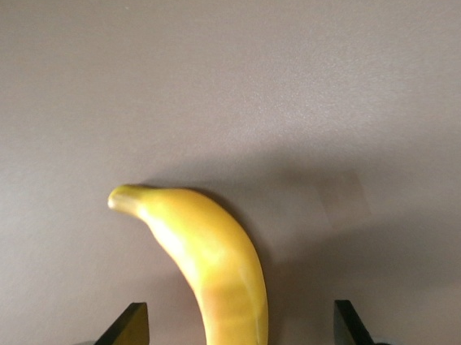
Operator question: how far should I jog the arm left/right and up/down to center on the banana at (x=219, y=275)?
1.2 cm left; 1.8 cm up
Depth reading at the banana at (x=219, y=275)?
Approximately 16.2 cm
